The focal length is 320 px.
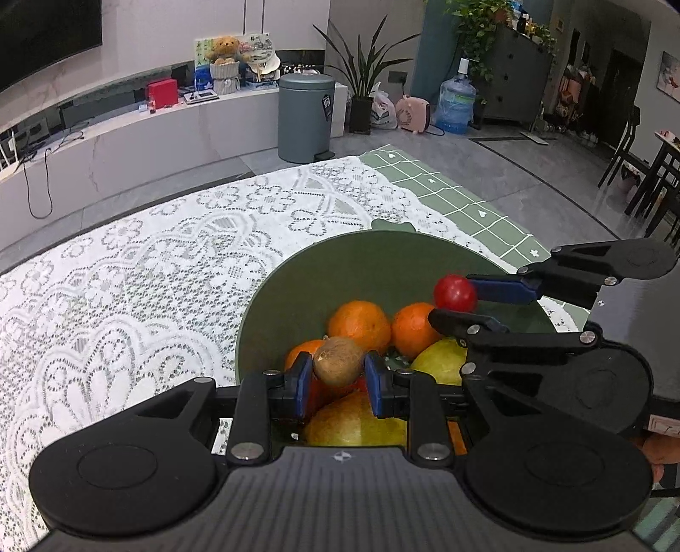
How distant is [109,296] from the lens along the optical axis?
0.838 ft

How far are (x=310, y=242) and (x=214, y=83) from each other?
1384 millimetres

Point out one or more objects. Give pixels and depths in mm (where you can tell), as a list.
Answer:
- water jug (455,104)
- potted plant (361,85): 1547 mm
- green checked cloth (468,204): 431 mm
- yellow-green pear (442,359): 186 mm
- white lace cloth (149,276)
- brown kiwi (339,361): 145 mm

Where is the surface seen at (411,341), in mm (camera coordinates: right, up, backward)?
(49, -40, -218)

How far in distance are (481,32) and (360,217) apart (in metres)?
2.37

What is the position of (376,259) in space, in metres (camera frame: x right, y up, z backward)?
(0.025, 0.018, -0.230)

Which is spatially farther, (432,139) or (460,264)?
(432,139)

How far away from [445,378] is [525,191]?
67.19 inches

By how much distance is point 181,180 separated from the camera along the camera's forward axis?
3.998 feet

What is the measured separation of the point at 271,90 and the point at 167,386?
1.45m

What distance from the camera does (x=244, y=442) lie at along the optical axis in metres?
0.06

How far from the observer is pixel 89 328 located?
0.743 ft

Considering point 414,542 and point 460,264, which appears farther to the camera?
point 460,264

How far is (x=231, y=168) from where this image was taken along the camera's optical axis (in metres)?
1.30

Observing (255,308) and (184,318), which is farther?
(184,318)

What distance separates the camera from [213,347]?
0.772 ft

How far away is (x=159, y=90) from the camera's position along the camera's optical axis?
1034mm

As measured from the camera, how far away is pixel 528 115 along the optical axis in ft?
8.05
